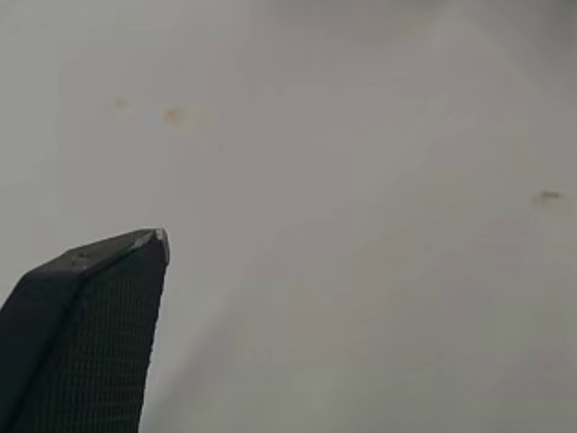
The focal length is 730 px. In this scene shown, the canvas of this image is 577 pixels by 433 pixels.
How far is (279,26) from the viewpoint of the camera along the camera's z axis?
0.277m

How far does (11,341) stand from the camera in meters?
0.070

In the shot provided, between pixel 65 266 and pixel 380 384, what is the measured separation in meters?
0.098

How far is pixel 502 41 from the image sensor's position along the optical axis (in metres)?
0.264

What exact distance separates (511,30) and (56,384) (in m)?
0.243

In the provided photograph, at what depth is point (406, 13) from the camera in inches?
11.02

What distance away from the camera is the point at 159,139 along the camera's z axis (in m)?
0.231

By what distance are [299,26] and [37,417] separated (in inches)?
9.07

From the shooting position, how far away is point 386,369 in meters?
0.166

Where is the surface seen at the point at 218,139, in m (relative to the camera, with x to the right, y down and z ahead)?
(-0.022, -0.024, 0.230)

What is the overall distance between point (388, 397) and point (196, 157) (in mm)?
99

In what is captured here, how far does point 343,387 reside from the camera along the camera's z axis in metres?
0.165

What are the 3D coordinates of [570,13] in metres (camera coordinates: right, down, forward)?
(0.112, -0.081, 0.276)

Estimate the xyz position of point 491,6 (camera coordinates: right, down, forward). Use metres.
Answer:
(0.081, -0.085, 0.282)

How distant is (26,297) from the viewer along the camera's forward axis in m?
0.076

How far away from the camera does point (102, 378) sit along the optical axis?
3.13 inches

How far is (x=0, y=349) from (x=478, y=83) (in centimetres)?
20.9
